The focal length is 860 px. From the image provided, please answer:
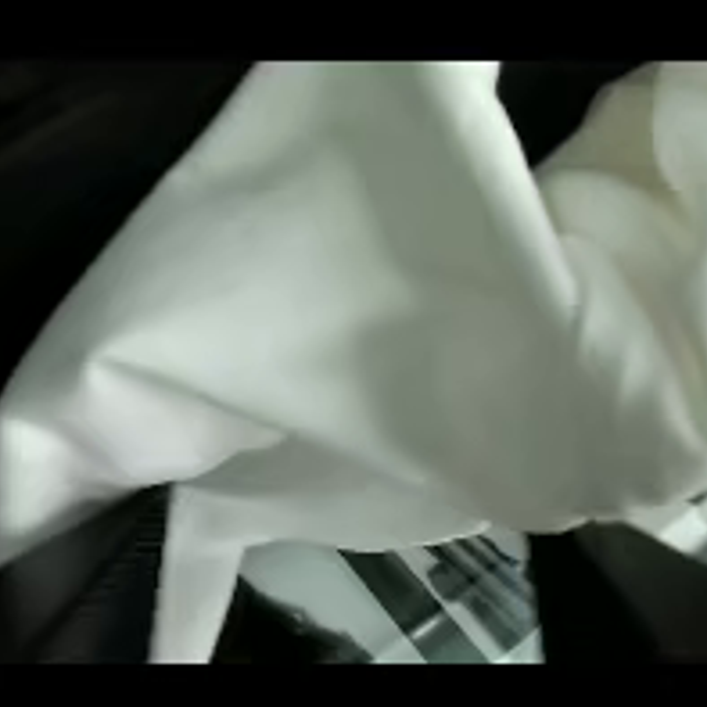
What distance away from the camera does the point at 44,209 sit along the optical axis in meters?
0.13

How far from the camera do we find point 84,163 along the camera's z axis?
0.432 ft

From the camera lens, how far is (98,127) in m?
0.13

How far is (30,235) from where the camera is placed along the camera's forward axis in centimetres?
13.1

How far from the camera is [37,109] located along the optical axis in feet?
0.41

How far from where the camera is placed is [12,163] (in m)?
0.12

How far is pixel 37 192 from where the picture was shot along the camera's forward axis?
0.13 metres

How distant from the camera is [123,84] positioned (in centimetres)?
12.9
